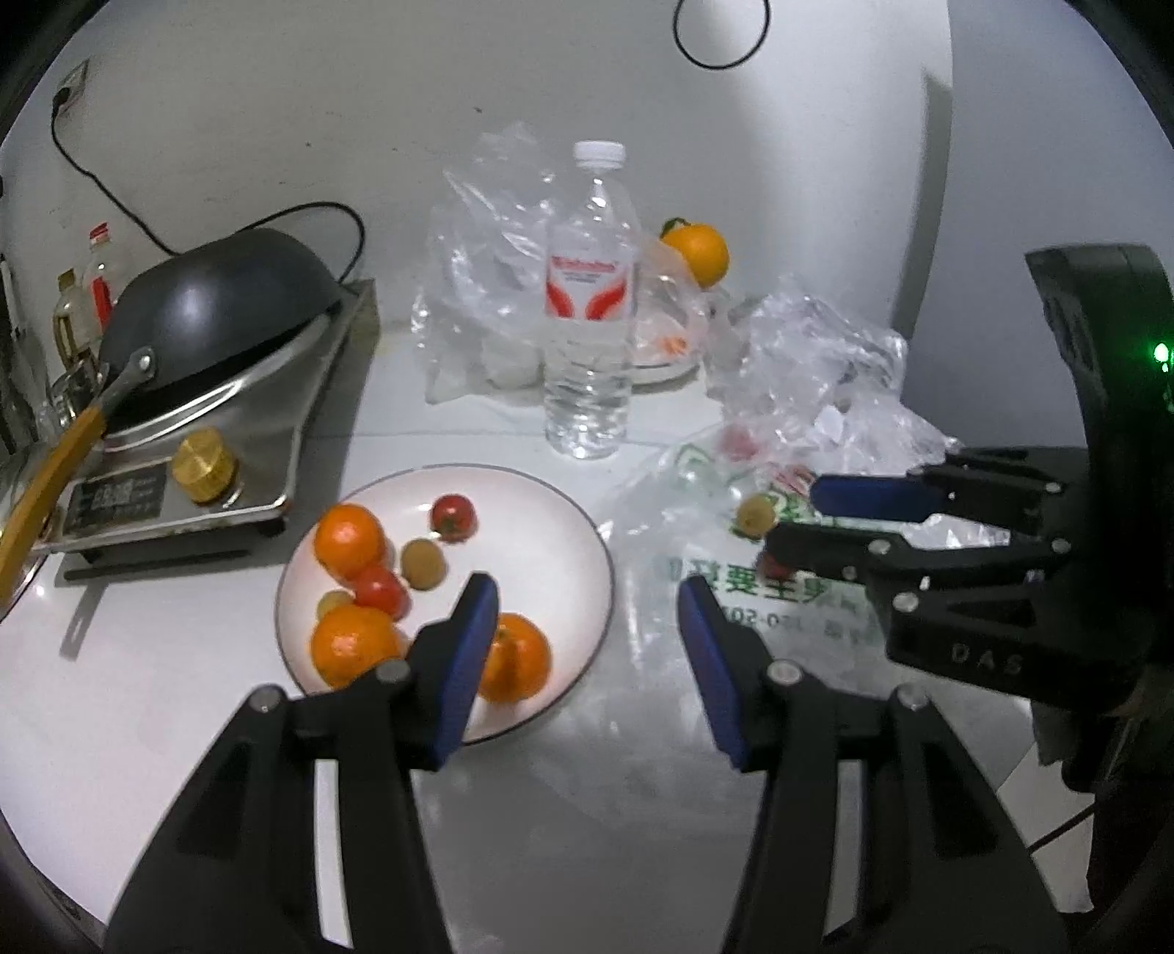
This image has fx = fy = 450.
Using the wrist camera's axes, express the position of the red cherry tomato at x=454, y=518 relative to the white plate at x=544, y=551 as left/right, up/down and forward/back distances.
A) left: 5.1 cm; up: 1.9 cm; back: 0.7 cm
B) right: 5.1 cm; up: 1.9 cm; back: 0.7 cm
A)
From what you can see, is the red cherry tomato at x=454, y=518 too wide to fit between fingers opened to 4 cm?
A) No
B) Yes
A)
